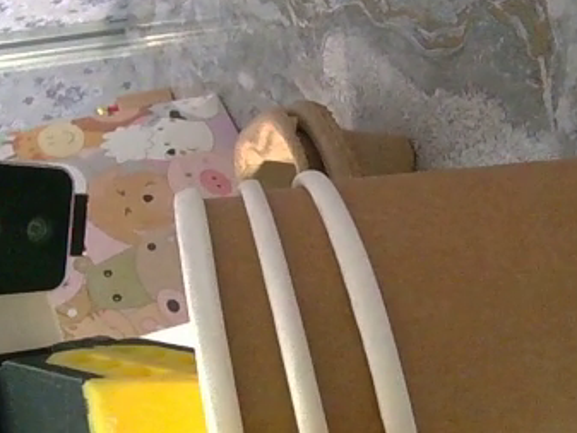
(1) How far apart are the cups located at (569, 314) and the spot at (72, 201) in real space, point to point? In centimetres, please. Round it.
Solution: 17
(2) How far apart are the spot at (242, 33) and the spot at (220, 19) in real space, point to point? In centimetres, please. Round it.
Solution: 5
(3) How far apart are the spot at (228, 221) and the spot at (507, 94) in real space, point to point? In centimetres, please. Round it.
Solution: 14
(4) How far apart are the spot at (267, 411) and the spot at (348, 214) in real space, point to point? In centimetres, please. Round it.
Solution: 3
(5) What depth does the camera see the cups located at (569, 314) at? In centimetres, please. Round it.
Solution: 11
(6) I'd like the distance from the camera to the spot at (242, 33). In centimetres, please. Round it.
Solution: 45
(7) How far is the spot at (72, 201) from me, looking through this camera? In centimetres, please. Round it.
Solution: 23
